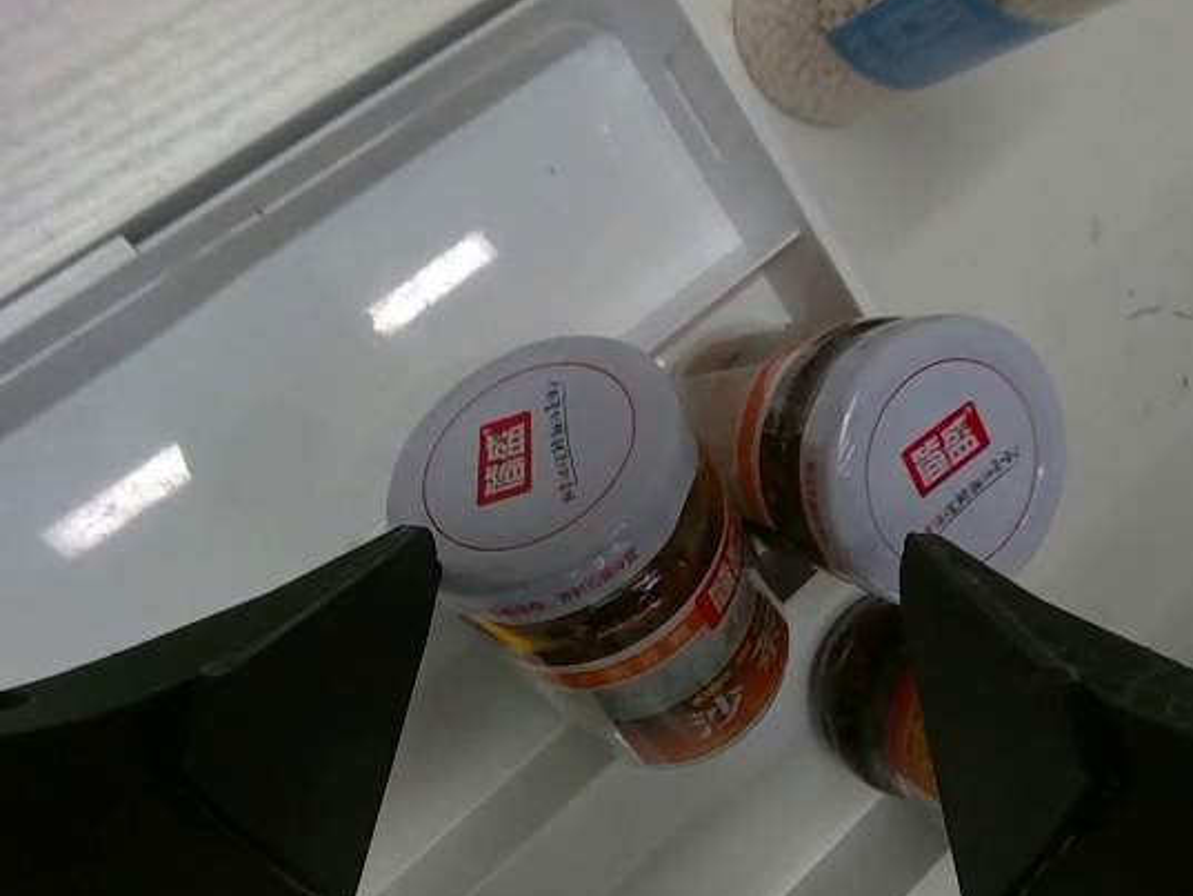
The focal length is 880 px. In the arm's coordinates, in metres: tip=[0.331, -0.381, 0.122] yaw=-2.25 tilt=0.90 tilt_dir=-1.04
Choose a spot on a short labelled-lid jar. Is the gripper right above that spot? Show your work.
Short labelled-lid jar: pixel (594, 550)
Going straight down, the gripper lands at: (651, 546)
Error right in the picture ~ -0.011 m
Error up in the picture ~ 0.000 m
Picture right, in the arm's axes = (cos(yaw), sin(yaw)) = (cos(-2.25), sin(-2.25)) = (-0.628, -0.778)
Picture up, in the arm's axes = (-sin(yaw), cos(yaw)) = (0.778, -0.628)
Move = error right * picture right + error up * picture up = -0.011 * (-0.628, -0.778) + 0.000 * (0.778, -0.628) = (0.007, 0.009) m
New position = tip + move = (0.331, -0.381) + (0.007, 0.009) = (0.338, -0.372) m
Length of the move = sqrt(0.007**2 + 0.009**2) = 0.011 m
Lined up (within 0.02 m)? 0.011 < 0.02, so yes
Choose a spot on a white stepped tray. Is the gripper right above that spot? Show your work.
White stepped tray: pixel (218, 379)
Going straight down, the gripper lands at: (651, 546)
Error right in the picture ~ -0.076 m
Error up in the picture ~ 0.030 m
Picture right, in the arm's axes = (cos(yaw), sin(yaw)) = (cos(-2.25), sin(-2.25)) = (-0.628, -0.778)
Picture up, in the arm's axes = (-sin(yaw), cos(yaw)) = (0.778, -0.628)
Move = error right * picture right + error up * picture up = -0.076 * (-0.628, -0.778) + 0.030 * (0.778, -0.628) = (0.071, 0.040) m
New position = tip + move = (0.331, -0.381) + (0.071, 0.040) = (0.402, -0.341) m
Length of the move = sqrt(0.071**2 + 0.040**2) = 0.081 m
Lined up (within 0.02 m)? 0.081 >= 0.02, so no
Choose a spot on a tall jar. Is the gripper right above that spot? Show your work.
Tall jar: pixel (860, 5)
Going straight down, the gripper lands at: (651, 546)
Error right in the picture ~ 0.068 m
Error up in the picture ~ 0.120 m
Picture right, in the arm's axes = (cos(yaw), sin(yaw)) = (cos(-2.25), sin(-2.25)) = (-0.628, -0.778)
Picture up, in the arm's axes = (-sin(yaw), cos(yaw)) = (0.778, -0.628)
Move = error right * picture right + error up * picture up = 0.068 * (-0.628, -0.778) + 0.120 * (0.778, -0.628) = (0.051, -0.128) m
New position = tip + move = (0.331, -0.381) + (0.051, -0.128) = (0.382, -0.509) m
Length of the move = sqrt(0.051**2 + (-0.128)**2) = 0.138 m
Lined up (within 0.02 m)? 0.138 >= 0.02, so no
